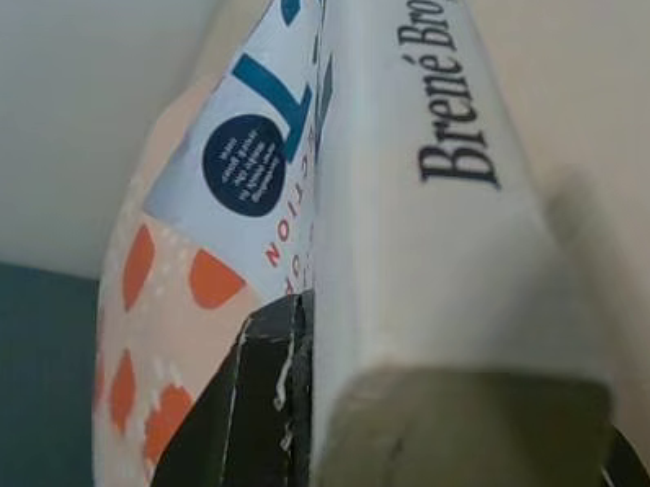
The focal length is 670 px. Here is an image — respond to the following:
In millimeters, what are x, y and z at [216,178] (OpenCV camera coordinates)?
(-31, -18, 185)

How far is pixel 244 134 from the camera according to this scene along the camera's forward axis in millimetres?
181

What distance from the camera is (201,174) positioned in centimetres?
18.6

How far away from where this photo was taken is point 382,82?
0.227ft

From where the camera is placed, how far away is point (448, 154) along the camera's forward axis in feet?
0.208

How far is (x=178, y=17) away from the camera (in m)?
0.853

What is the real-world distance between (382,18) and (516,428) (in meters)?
0.049

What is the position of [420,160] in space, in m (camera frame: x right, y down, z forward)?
(0.009, -0.008, 0.062)

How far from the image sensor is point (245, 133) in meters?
0.181

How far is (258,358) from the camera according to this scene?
0.238ft

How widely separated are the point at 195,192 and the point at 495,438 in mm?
146

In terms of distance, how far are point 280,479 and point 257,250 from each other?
0.403ft

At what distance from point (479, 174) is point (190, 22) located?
86.8 cm

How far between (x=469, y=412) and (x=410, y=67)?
3.7 centimetres

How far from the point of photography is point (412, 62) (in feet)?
0.237

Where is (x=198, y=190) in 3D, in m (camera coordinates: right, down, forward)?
(-0.036, -0.015, 0.187)

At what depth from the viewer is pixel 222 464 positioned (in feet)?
0.207
